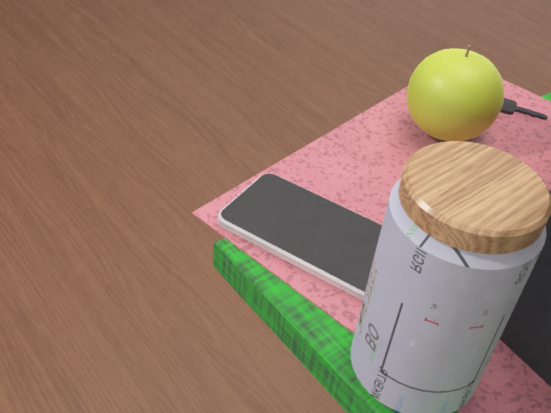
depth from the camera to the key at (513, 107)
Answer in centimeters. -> 68.3 centimetres
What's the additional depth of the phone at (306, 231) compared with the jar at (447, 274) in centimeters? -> 18.3 centimetres
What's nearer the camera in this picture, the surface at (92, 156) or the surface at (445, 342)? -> the surface at (445, 342)
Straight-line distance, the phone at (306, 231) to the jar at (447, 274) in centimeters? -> 19.2 centimetres
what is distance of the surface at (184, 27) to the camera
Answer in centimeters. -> 224.8 centimetres
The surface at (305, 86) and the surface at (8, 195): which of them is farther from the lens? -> the surface at (305, 86)
